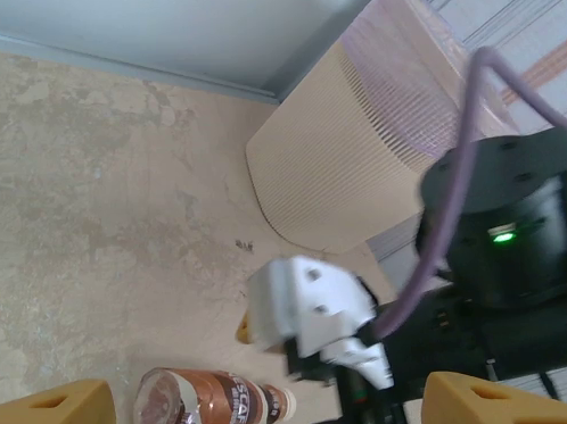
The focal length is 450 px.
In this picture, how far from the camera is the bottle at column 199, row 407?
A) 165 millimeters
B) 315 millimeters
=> B)
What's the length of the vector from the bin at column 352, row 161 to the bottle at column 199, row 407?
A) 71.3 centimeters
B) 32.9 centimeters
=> B)
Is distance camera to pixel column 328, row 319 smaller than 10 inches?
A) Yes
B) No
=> A)
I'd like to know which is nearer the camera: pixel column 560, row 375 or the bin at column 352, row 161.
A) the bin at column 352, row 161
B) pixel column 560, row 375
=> A)
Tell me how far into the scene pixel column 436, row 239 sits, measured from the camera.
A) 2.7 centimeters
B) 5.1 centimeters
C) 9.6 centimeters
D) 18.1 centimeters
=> D)
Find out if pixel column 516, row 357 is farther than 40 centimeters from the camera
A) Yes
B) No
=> B)
